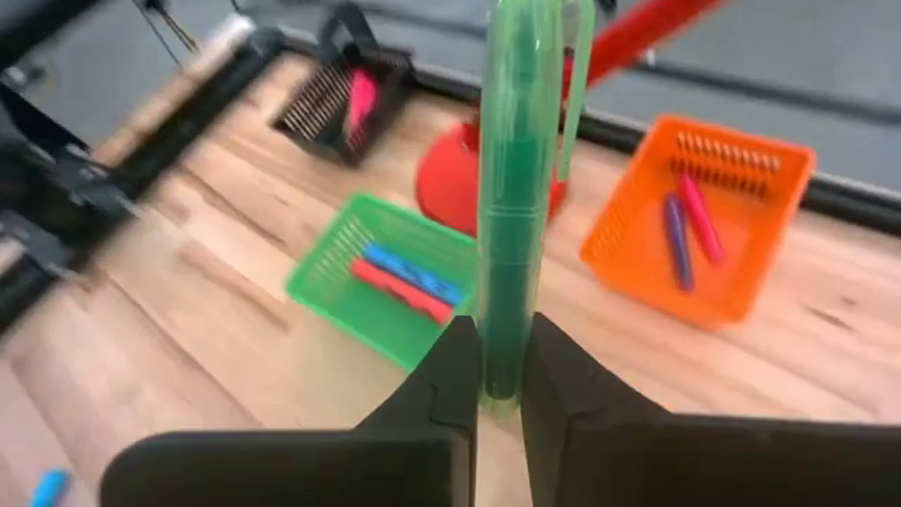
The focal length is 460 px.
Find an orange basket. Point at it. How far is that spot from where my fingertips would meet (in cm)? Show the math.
Where the fingertips would meet: pixel (490, 334), depth ≈ 10.9 cm
Orange basket: pixel (749, 169), depth ≈ 36.3 cm
Ahead = object depth − fingertip depth = 36.3 − 10.9 = 25.4 cm
Right of the fingertips ≈ 23.3 cm
Down from the fingertips ≈ -8.9 cm
Total distance = √(ahead² + right² + down²) = √(25.4² + 23.3² + (-8.9)²) = 35.6 cm
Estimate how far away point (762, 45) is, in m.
1.55
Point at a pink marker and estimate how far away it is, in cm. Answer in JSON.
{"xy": [698, 216], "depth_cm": 37.6}
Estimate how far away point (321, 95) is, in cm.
55.6
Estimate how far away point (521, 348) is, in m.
0.09
